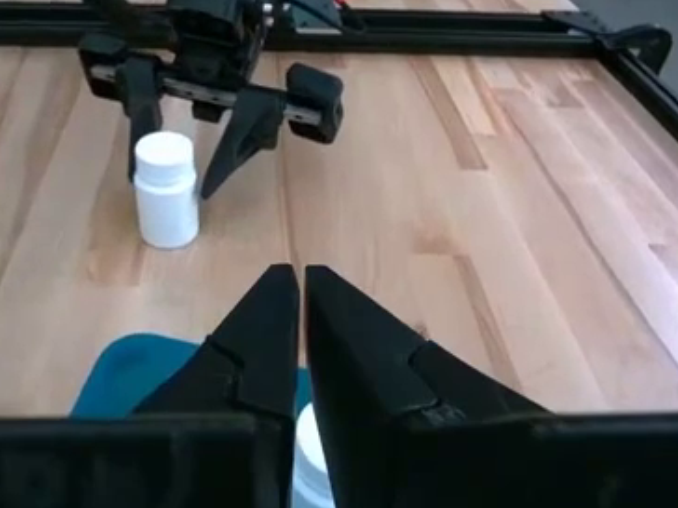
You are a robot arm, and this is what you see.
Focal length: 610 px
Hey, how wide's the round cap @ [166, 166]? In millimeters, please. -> Roughly 34 millimeters.
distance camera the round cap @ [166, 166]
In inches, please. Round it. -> 15 inches, roughly.
